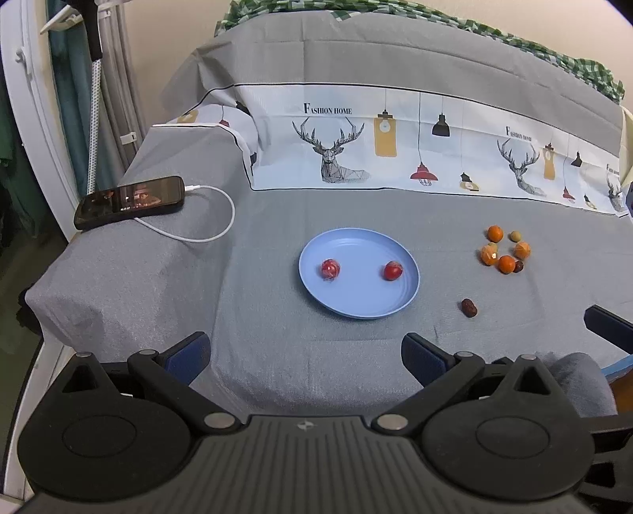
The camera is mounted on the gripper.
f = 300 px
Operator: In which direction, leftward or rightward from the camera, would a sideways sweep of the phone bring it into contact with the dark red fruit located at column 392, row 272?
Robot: rightward
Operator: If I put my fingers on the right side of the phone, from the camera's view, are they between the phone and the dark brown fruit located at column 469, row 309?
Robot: yes
